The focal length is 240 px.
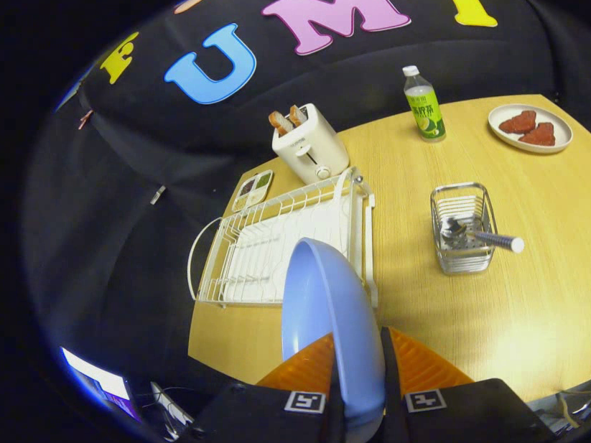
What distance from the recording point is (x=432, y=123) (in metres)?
0.38

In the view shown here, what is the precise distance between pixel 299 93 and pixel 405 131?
0.36m

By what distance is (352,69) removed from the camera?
1.732 ft

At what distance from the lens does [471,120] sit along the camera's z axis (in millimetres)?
391

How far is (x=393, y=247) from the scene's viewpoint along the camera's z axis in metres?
0.35

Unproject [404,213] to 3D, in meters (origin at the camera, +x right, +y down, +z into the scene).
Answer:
(0.183, -0.017, 0.368)

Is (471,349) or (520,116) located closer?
(471,349)

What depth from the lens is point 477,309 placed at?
0.675 ft

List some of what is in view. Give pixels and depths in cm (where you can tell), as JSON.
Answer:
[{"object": "white wire dish rack", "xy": [260, 245]}, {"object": "light blue plate", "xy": [325, 306]}, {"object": "white plate", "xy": [529, 128], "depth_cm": 26.0}, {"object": "small tray", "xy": [253, 188], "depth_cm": 75.8}, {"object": "green bottle", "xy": [424, 105], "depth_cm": 34.9}, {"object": "small metal wire basket", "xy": [464, 227]}]

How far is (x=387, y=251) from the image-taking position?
1.147 feet

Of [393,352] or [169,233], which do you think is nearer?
[393,352]

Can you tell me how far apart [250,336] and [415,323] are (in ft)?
1.08

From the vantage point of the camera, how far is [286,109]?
0.69 metres

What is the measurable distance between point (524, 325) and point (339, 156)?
496 millimetres

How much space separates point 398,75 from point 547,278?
2.228ft

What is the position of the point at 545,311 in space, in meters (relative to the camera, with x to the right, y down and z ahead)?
(0.282, 0.123, 0.135)

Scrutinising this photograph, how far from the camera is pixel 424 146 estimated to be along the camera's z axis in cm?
43.1

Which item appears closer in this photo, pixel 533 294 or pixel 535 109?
pixel 533 294
